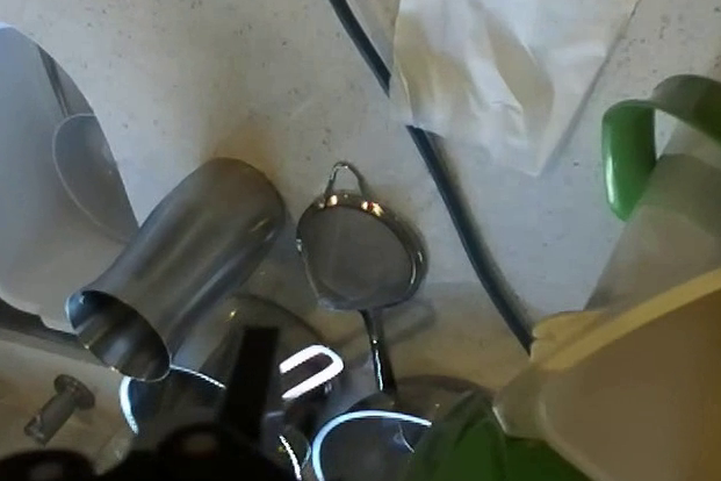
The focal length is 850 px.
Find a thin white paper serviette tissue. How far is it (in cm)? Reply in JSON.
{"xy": [509, 28], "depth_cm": 47.2}
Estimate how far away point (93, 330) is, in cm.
56.6
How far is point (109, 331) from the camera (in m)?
0.566
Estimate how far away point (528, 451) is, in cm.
33.1
